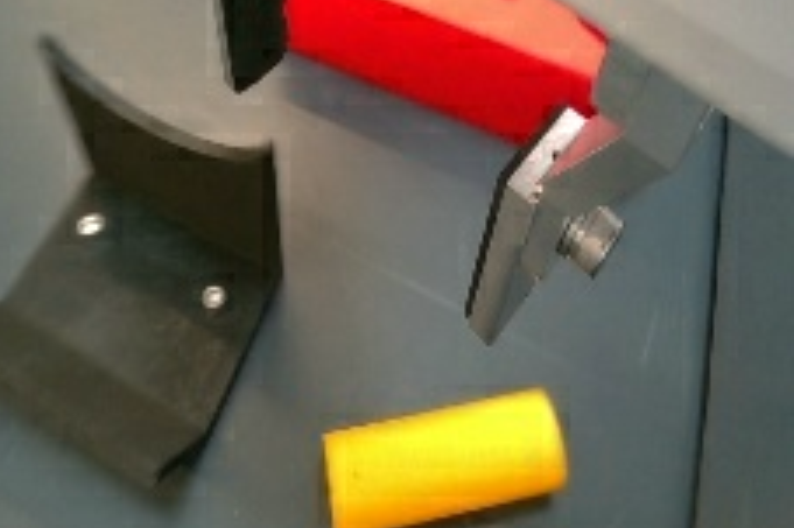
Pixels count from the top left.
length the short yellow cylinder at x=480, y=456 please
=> Approx. 9.8 cm.
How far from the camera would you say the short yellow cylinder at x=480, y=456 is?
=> Approx. 22.6 cm.
